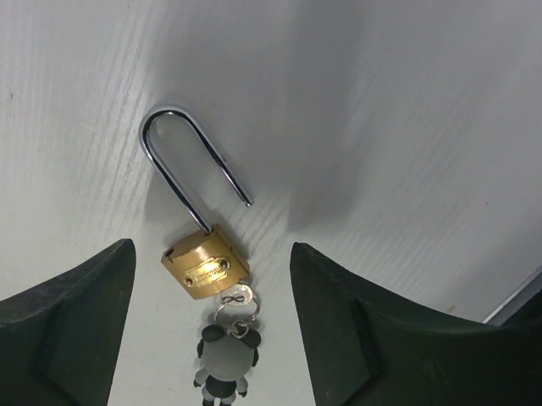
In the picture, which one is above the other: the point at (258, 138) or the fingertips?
The point at (258, 138)
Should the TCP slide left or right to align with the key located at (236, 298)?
Right
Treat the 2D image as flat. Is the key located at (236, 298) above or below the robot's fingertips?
Below
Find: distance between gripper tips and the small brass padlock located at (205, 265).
10 mm
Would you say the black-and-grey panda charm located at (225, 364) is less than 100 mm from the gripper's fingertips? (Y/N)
Y
